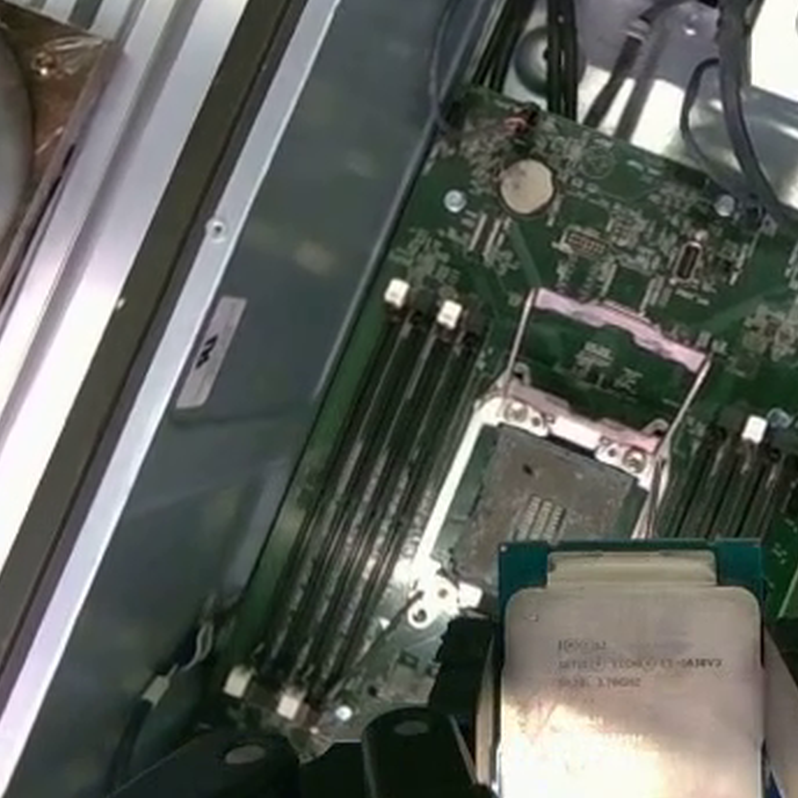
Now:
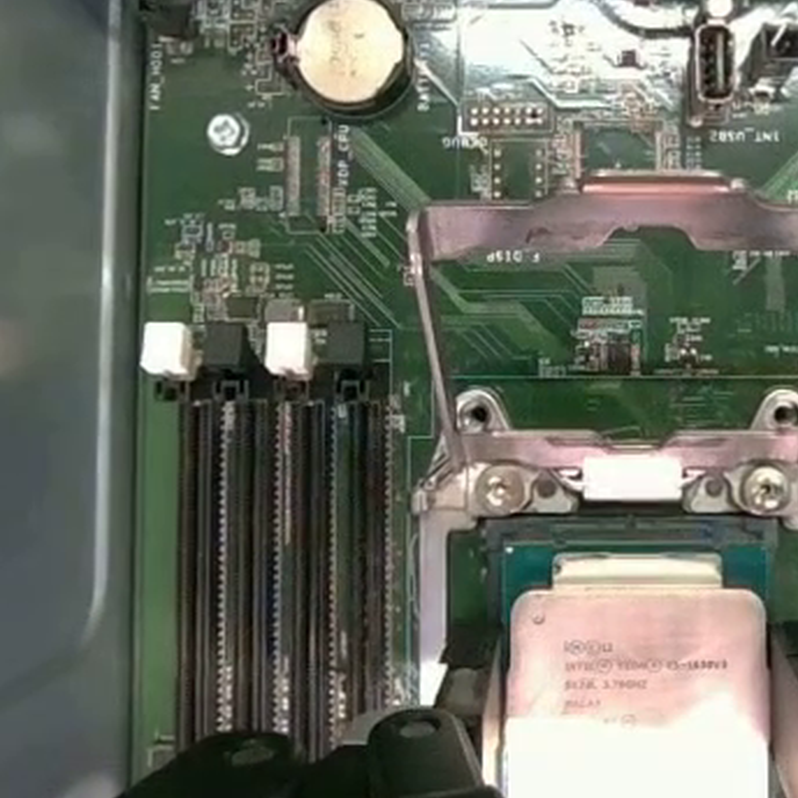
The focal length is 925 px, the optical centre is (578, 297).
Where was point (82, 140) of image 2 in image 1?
[394, 184]
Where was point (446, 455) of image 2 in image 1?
[497, 387]
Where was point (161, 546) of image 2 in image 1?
[351, 377]
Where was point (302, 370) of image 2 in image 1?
[452, 325]
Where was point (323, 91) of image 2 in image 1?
[507, 201]
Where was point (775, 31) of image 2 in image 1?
[722, 257]
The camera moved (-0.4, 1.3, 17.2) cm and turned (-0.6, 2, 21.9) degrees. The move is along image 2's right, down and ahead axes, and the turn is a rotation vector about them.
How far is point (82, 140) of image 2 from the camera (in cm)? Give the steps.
Match in image 1: (394, 184)
Lens distortion: small
Without the rotation = (394, 184) rotated by (0.6, -2, -21.9) degrees = (330, 257)
Shift in x = 330 − 82 = 248 px
Pixels from centre = 330 − 578 = -248 px
Depth = (focal length × move right − pixels from centre × move ahead) ÷ shift = (925 × (-0.4) − (-248) × 17.2) ÷ 248 = (-370 − (-4265.6)) ÷ 248 = 3895.6 ÷ 248 = 15.7 cm
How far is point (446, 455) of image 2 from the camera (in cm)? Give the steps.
Match in image 1: (497, 387)
Lens distortion: small
Without the rotation = (497, 387) rotated by (0.6, -2, -21.9) degrees = (503, 408)
Shift in x = 503 − 446 = 57 px
Pixels from centre = 503 − 578 = -75 px
Depth = (focal length × move right − pixels from centre × move ahead) ÷ shift = (925 × (-0.4) − (-75) × 17.2) ÷ 57 = (-370 − (-1290)) ÷ 57 = 920 ÷ 57 = 16.1 cm
